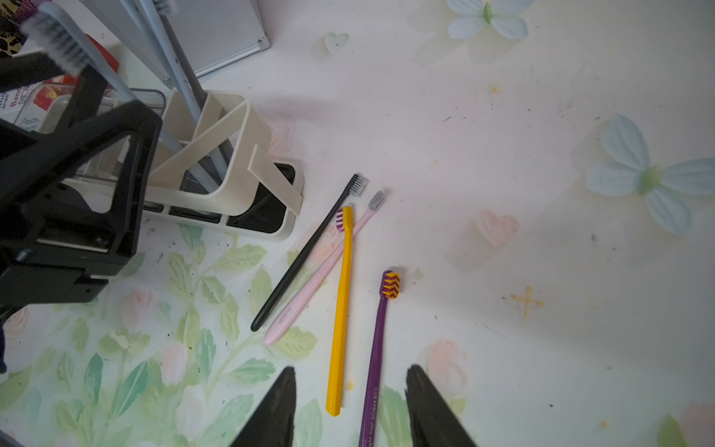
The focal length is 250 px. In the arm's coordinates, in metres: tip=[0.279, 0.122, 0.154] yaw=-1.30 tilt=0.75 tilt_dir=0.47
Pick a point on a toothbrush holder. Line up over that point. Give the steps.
Toothbrush holder: at (247, 147)
Going straight down, the gripper lands at: (379, 335)
Offset right in the picture ≈ -0.089 m
Offset up in the picture ≈ 0.129 m
Picture right, in the arm's axes = (cos(yaw), sin(yaw)) = (cos(-1.30), sin(-1.30)) = (0.267, -0.964)
Picture up, in the arm's axes = (-sin(yaw), cos(yaw)) = (0.964, 0.267)
Move = offset right * picture right + offset up * picture up = -0.089 * (0.267, -0.964) + 0.129 * (0.964, 0.267) = (0.101, 0.120) m
Target = tip + move = (0.279, 0.122) + (0.101, 0.120) = (0.380, 0.242) m
Length of the move = sqrt(0.101^2 + 0.120^2) = 0.157 m
Lined up to begin with (within 0.02 m)? 0.157 >= 0.02, so no
